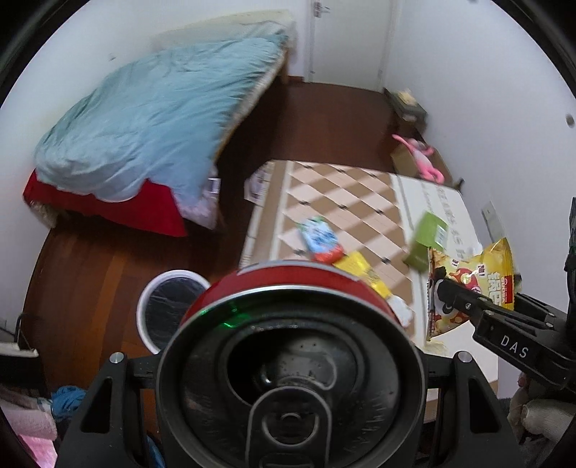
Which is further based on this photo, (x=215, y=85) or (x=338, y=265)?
(x=215, y=85)

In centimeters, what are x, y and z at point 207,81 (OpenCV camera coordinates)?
(-34.3, -67.7, 68.5)

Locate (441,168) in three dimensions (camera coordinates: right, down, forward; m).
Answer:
(0.852, -0.426, 0.978)

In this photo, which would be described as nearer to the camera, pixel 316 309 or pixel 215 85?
pixel 316 309

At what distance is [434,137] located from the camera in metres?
1.162

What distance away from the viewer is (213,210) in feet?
2.349

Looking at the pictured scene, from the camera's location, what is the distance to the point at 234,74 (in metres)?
0.741

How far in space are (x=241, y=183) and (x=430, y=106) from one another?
145.5cm

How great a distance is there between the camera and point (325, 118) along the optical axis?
1511mm

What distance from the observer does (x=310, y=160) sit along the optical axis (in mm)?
1214

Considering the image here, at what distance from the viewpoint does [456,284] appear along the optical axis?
0.136 m

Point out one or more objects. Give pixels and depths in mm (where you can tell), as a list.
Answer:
- yellow wrapper (360, 268): 375 mm
- white bin (169, 310): 604 mm
- blue quilt (151, 119): 507 mm
- red soda can (292, 367)
- yellow snack bag (468, 284): 133 mm
- dark wooden floor (86, 274)

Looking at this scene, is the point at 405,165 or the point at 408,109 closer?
the point at 405,165

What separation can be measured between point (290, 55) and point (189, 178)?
7.391 ft

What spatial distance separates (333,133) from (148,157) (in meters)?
1.270

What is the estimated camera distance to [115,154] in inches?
18.44

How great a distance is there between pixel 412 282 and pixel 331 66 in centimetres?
250.1

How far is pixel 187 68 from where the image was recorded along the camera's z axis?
3.163ft
